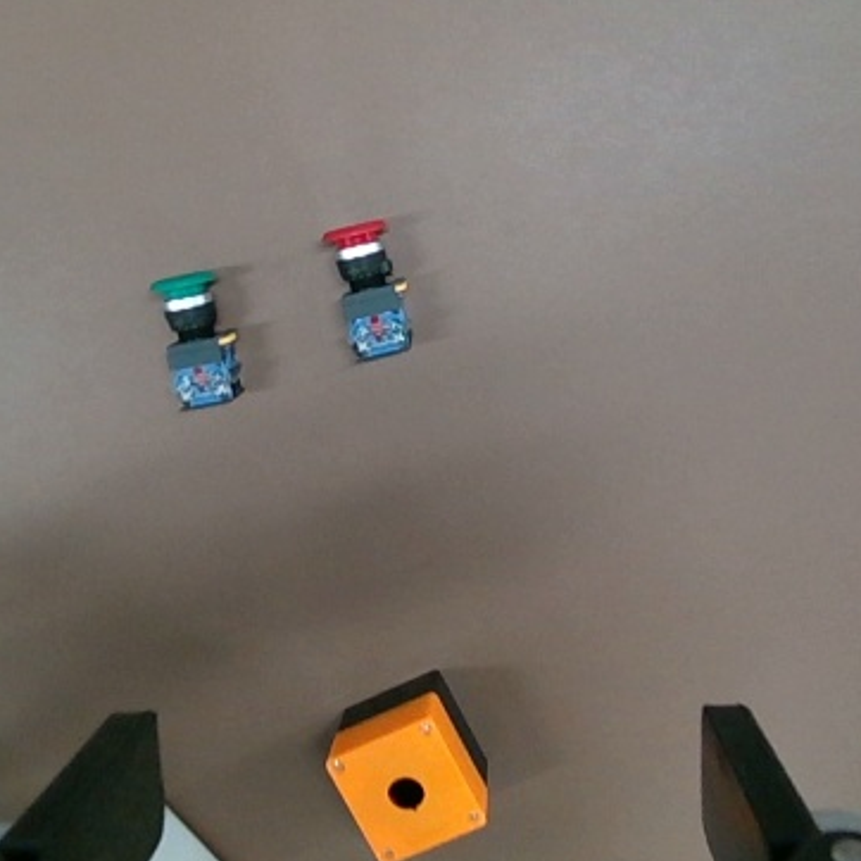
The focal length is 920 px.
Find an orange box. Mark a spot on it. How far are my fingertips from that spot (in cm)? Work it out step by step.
Where the fingertips would meet: at (432, 724), depth ≈ 16.4 cm
Orange box: at (405, 755), depth ≈ 54.6 cm
Forward = object depth − fingertip depth = 54.6 − 16.4 = 38.2 cm
Right of the fingertips ≈ -4.1 cm
Down from the fingertips ≈ 15.8 cm
Total distance = √(forward² + right² + down²) = √(38.2² + (-4.1)² + 15.8²) = 41.5 cm
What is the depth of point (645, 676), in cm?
60.4
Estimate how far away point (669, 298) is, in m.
0.56
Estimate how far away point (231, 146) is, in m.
0.55
